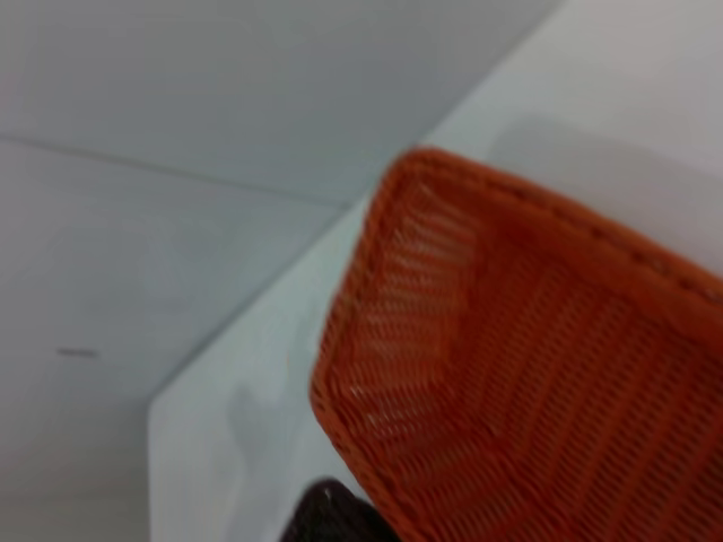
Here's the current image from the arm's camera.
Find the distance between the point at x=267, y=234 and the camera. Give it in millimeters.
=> 597mm.
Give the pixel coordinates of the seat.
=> I don't see the seat anywhere in the frame.
